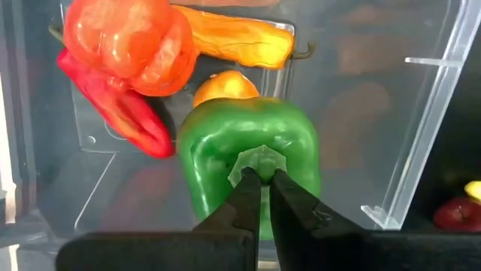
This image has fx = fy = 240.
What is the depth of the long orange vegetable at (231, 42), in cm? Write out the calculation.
Physical size ≈ 3.5 cm
Edge pixels: (229, 60), (236, 17)
Size in pixels = √((236 - 229)² + (60 - 17)²) = 44 px
Depth = focal length · physical size / size in pixels = 240 · 3.5 / 44 = 19.1 cm
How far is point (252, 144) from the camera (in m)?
0.116
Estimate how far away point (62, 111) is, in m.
0.225
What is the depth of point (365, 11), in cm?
23.3
